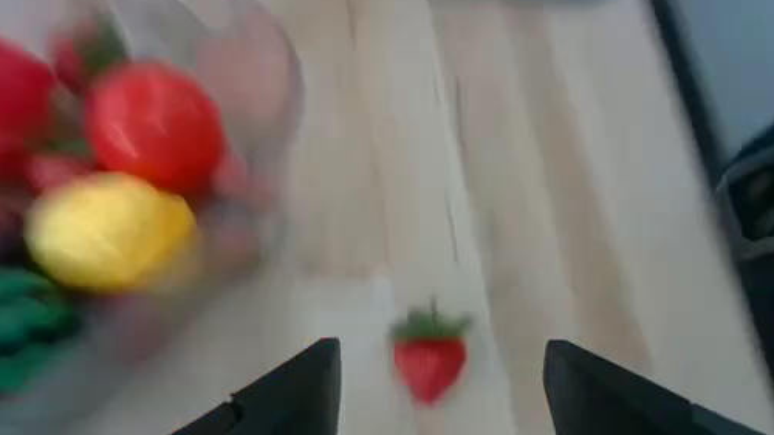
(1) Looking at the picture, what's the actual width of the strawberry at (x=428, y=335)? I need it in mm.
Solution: 36
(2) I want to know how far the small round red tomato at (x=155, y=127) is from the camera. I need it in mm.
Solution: 207
